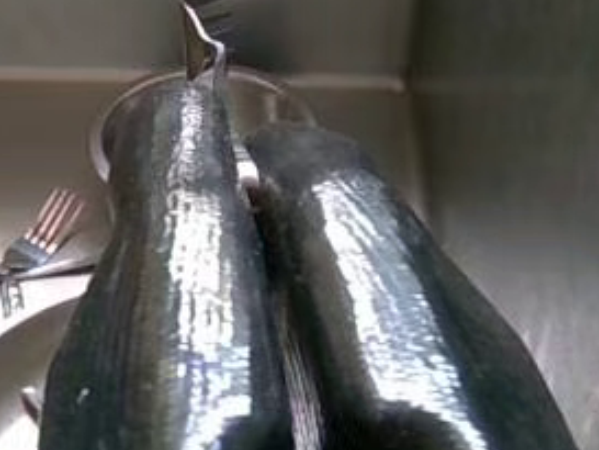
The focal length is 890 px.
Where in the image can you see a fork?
(205, 36)

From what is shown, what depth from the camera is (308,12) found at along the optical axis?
50.8 centimetres

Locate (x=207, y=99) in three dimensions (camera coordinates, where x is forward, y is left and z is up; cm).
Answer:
(10.0, 1.1, 1.5)

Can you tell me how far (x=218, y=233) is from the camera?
0.223ft

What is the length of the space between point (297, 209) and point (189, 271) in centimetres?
1.5

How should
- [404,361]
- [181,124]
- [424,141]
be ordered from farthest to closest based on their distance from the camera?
[424,141] → [181,124] → [404,361]

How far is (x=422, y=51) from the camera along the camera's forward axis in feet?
1.51

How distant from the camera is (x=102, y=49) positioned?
0.53 m

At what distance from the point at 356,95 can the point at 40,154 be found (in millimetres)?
190

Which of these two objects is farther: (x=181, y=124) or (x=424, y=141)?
(x=424, y=141)

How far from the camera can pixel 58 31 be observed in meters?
0.52

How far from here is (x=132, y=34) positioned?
0.52 meters

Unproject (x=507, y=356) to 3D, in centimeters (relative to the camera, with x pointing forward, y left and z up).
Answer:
(6.7, -1.5, -0.9)

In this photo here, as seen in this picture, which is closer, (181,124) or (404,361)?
(404,361)

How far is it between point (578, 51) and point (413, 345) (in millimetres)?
174

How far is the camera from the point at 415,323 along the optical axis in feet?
0.21

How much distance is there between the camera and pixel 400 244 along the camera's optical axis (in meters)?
0.07

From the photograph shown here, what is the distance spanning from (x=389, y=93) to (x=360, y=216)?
0.46 m
